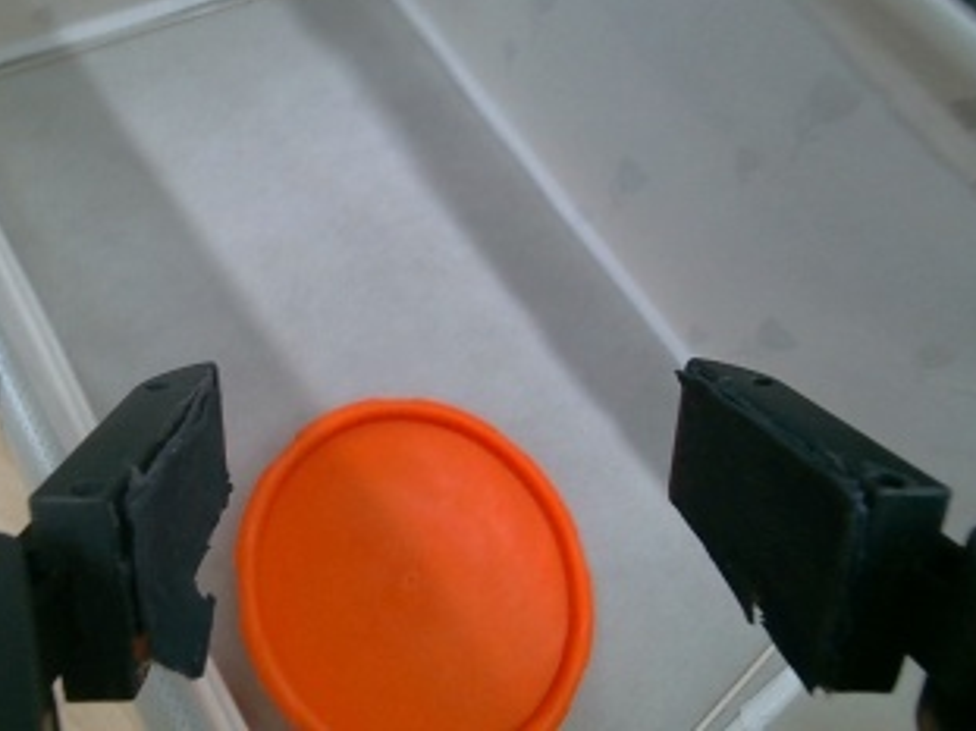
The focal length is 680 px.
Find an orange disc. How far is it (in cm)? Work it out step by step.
Location: (415, 603)
Edge pixels: (240, 566), (585, 566)
Size in the image = 585 - 240 = 345 px
Actual size: about 14.4 cm
Distance from the camera = focal length * actual size / size in the image = 680 * 14.4 / 345 = 28.4 cm
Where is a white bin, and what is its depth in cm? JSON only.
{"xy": [466, 189], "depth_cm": 37.1}
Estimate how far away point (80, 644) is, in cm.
6.9
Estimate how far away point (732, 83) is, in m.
0.273
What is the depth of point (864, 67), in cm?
23.2
